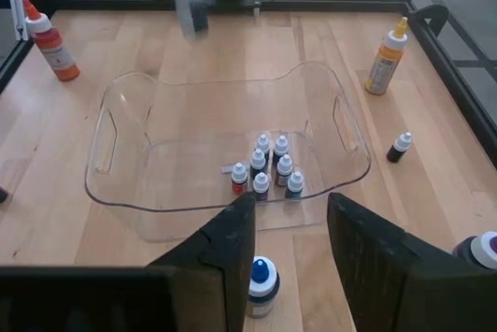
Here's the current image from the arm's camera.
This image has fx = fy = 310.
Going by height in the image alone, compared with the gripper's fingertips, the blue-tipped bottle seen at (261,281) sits lower.
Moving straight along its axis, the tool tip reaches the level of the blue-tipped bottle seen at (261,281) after 3.5 in.
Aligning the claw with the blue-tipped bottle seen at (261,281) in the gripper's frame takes 0.4 in left and 4.3 in down.
